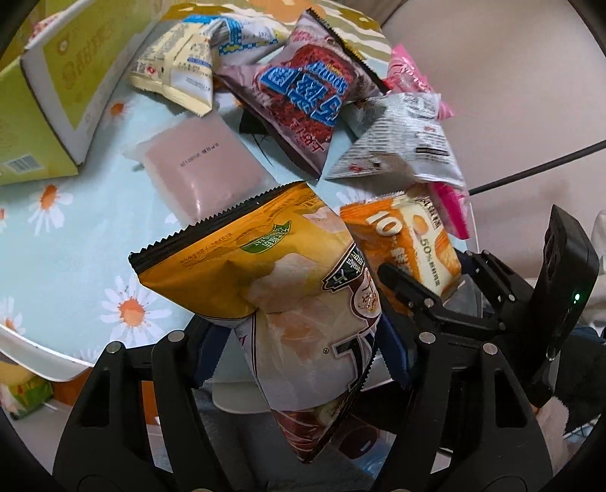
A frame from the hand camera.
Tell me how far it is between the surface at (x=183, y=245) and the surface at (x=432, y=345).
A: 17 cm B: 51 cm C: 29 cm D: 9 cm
D
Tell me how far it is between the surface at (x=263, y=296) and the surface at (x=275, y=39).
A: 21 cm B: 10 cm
A
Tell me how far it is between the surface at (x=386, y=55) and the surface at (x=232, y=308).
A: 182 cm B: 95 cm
B
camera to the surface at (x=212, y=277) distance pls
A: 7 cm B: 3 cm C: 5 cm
A
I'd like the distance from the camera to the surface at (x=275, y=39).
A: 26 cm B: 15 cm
B
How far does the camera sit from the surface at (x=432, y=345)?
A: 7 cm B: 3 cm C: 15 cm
A
